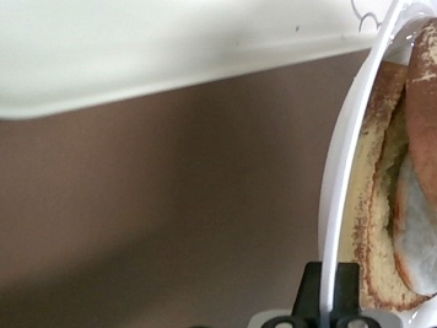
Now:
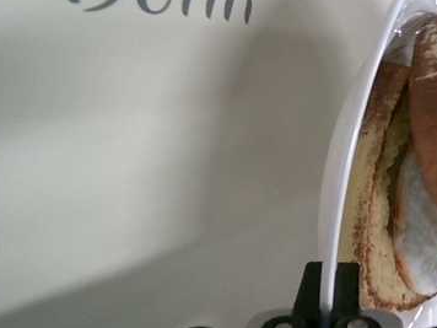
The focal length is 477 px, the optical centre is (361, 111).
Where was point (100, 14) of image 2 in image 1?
out of view
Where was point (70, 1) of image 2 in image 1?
out of view
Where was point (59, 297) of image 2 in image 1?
out of view
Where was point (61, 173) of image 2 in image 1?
out of view
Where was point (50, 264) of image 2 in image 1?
out of view
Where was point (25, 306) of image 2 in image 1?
out of view
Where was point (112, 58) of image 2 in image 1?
out of view
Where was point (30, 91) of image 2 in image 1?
out of view
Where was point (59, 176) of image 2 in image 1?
out of view
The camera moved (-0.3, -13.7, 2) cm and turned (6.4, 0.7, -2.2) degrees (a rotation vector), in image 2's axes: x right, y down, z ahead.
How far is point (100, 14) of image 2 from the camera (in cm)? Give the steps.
In image 1: out of view, so can't triangulate
Depth by eye ≈ 13.9 cm
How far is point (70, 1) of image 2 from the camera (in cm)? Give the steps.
In image 1: out of view, so can't triangulate
Depth by eye ≈ 13.1 cm
